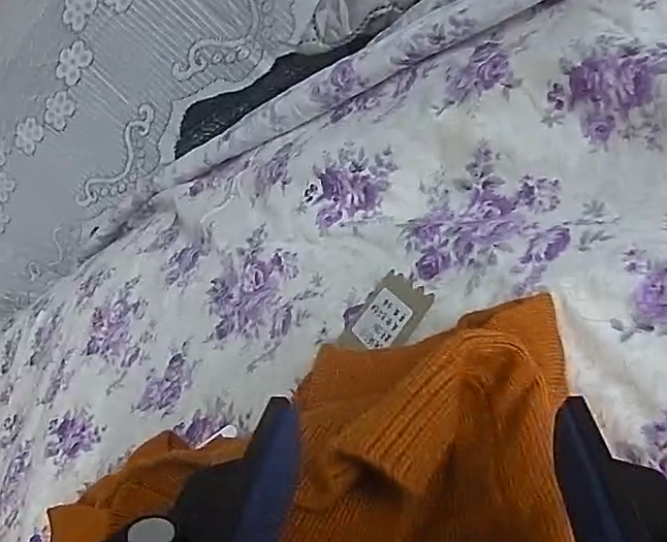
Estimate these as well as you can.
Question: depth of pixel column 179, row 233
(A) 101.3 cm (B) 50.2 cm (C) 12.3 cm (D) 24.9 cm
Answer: (B) 50.2 cm

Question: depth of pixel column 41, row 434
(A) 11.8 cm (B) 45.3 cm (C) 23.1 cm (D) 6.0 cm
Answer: (B) 45.3 cm

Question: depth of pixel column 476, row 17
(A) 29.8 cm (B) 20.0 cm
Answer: (A) 29.8 cm

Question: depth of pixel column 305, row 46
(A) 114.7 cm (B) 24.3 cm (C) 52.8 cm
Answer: (C) 52.8 cm

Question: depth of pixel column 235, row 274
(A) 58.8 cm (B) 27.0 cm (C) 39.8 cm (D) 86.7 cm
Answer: (C) 39.8 cm

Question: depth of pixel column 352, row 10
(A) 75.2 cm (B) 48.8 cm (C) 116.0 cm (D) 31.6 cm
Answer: (B) 48.8 cm

